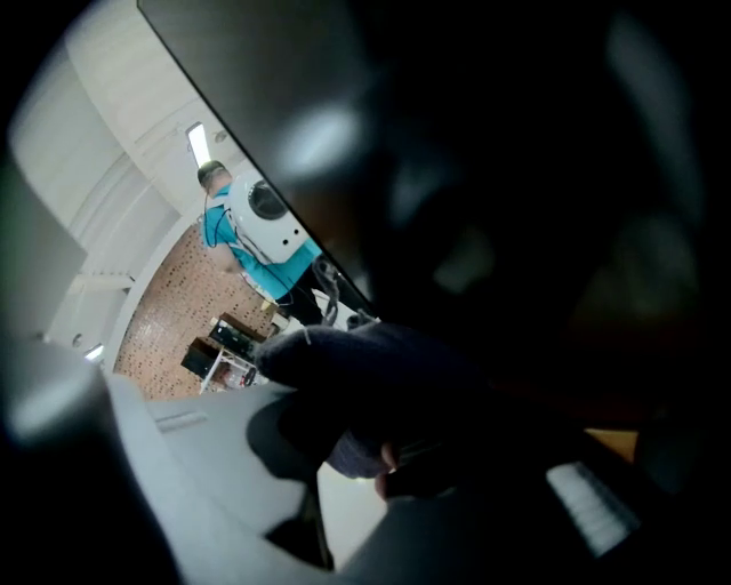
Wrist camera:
**how far away is the spot at pixel <233, 376> from the camera in this shot
Roughly is fine.**
8 ft

**distance from camera to the spot at pixel <252, 327>? Roughly is fine.**
10 ft

**Compute the depth of the spot at pixel <221, 288> in camera coordinates. Roughly is fine.**
8 ft

**Can you tell how far the spot at pixel <246, 335> is from the camera? Roughly is fine.**
9 ft

**How far into the scene is the spot at pixel <231, 354>, counting from the camera? Roughly is fine.**
8 ft

**depth of the spot at pixel <232, 373>
Roughly is fine.**
8 ft

